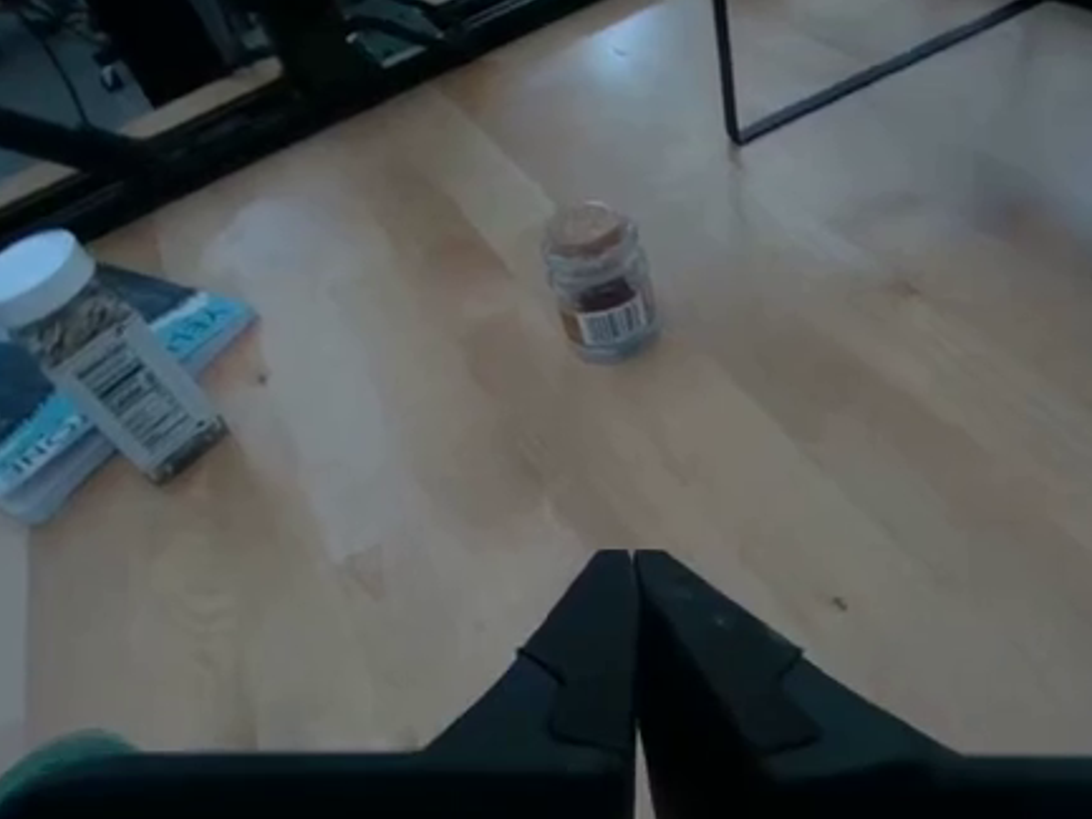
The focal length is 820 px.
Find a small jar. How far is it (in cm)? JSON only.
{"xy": [593, 258], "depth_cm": 31.8}
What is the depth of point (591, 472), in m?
0.317
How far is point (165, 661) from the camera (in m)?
0.310
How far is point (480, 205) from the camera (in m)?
0.463
